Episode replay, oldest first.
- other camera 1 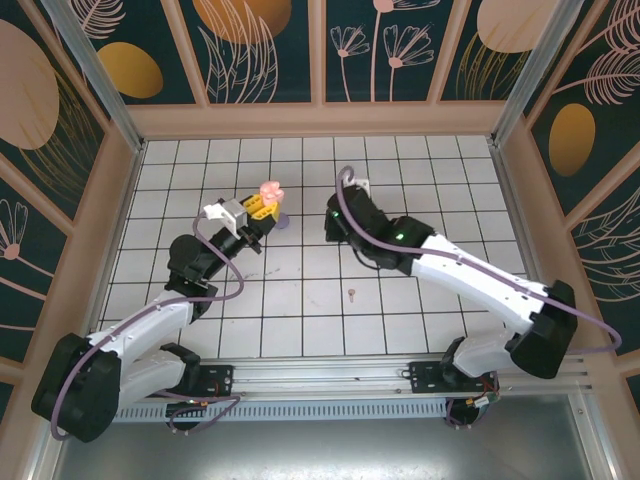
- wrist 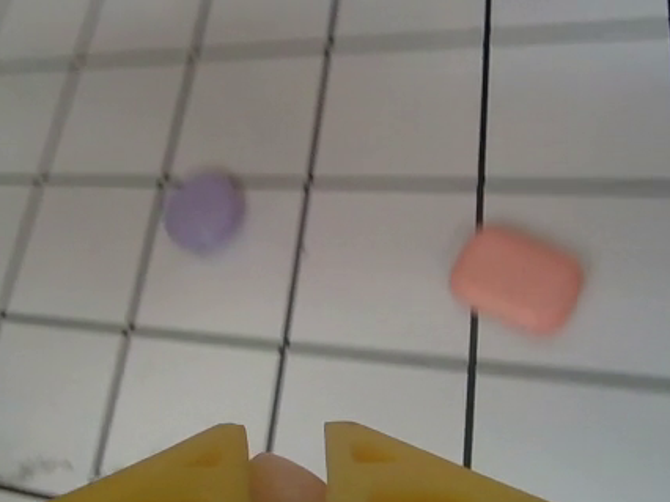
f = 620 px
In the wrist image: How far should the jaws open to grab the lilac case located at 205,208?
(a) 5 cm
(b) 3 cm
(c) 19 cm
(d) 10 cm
a
